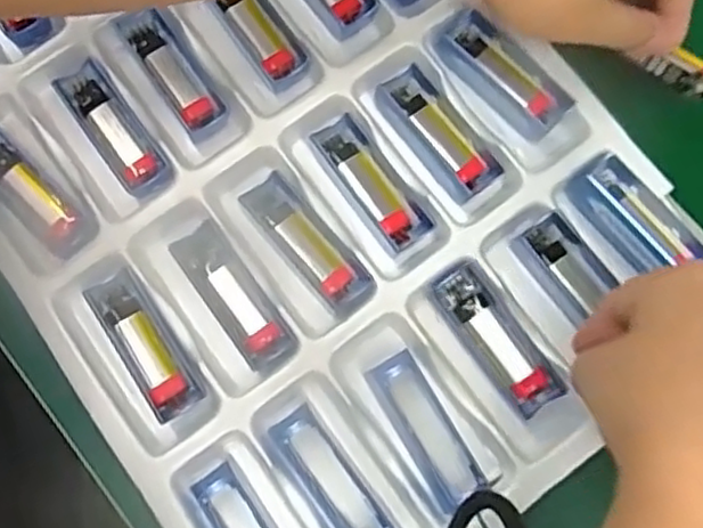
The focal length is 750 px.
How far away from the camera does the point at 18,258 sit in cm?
38.6

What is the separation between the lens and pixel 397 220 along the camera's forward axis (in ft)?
1.32

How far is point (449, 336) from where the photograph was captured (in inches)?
15.73

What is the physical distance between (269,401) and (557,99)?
228 mm

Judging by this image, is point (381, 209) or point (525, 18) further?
point (381, 209)

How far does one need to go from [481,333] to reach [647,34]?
6.86 inches

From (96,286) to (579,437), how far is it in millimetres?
254

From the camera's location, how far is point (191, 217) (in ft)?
1.30

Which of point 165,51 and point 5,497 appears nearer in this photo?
point 5,497

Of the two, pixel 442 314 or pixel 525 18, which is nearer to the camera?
pixel 525 18

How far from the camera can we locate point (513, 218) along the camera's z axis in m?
0.41

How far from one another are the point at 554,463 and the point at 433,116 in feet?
0.61

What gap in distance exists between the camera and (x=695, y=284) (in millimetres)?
303

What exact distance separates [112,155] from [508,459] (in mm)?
258

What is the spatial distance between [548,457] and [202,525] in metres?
0.17

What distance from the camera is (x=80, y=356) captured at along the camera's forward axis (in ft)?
1.27

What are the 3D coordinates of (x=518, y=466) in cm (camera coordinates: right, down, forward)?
(8.0, 9.8, 39.0)

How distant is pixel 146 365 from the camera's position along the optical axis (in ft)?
1.26

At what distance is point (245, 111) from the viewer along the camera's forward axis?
40.9cm

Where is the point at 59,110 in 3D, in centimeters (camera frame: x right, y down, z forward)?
(-17.0, -9.0, 41.8)

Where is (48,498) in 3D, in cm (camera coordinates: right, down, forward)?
(-15.8, 12.1, 39.0)
